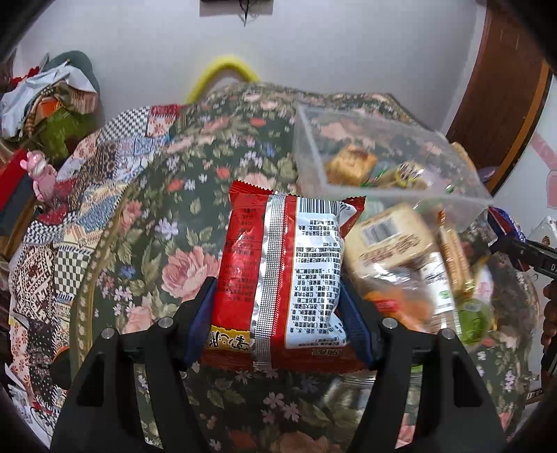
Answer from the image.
Point (344,135) nearer to the lens than point (285,58)? True or false?
=> true
From the camera, how far is point (447,287)? A rough figure will do.
=> 14 centimetres
How far does point (447,287) sit from point (344,135)? A rough figure will do.
=> 24 centimetres
Camera distance of point (365,320)? A rough figure will do.
=> 7 centimetres
Point (233,221) vs point (286,114), which is nearer the lens?
=> point (233,221)
how far apart point (183,332) and point (285,58)
A rough figure will do.
=> 145 centimetres
Compute the depth of point (183,332) in camera coordinates. A rough figure will do.
=> 7 centimetres
Between point (365,320) and point (286,114), how far is it? A rough figure will do.
=> 36 centimetres
